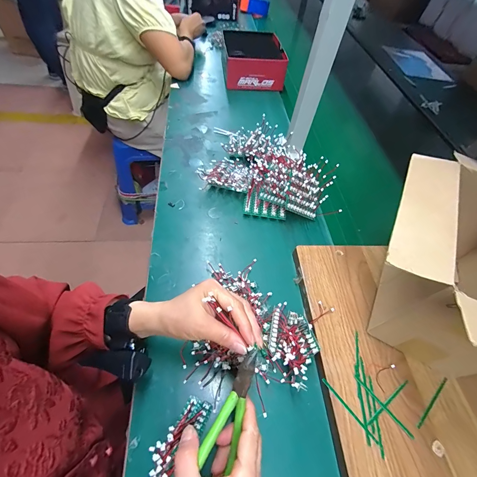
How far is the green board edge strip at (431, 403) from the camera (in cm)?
35.3
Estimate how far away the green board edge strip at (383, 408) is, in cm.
34.6
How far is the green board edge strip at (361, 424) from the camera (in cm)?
34.0
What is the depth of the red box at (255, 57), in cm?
90.7
